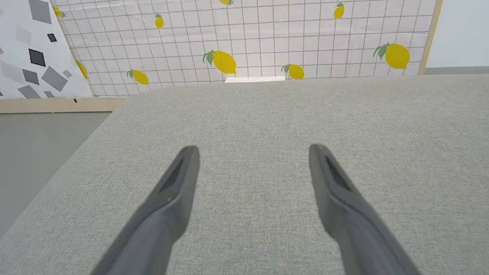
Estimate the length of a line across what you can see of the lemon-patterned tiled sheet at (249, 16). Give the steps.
True size ≈ 123.2 cm
Opposite edges: (59, 16), (432, 16)
Size in pixels = 432 − 59 = 373 px
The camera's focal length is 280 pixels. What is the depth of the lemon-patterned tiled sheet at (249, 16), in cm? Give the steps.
Depth = focal length × true size / size in pixels = 280 × 123.2 / 373 = 92.5 cm
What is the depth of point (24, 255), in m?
0.265
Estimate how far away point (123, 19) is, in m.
0.949
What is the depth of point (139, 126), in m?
0.421
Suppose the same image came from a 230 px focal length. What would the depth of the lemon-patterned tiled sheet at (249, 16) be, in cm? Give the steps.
Depth = focal length × true size / size in pixels = 230 × 123.2 / 373 = 76.0 cm
